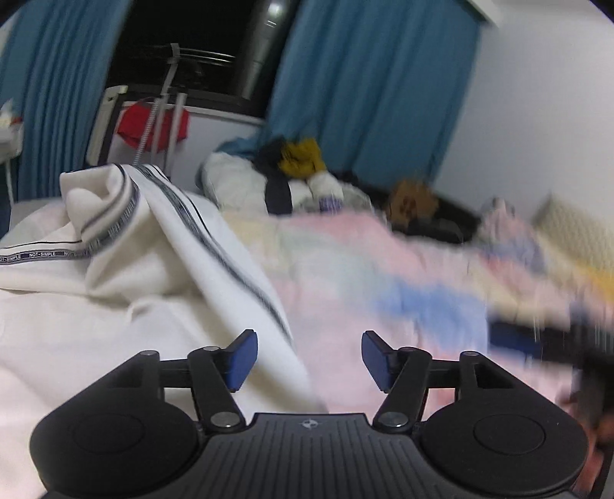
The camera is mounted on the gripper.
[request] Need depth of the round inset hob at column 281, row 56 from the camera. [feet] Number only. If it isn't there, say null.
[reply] null
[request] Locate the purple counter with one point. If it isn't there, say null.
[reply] null
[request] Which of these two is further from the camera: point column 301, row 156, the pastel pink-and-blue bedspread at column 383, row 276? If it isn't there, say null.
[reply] point column 301, row 156
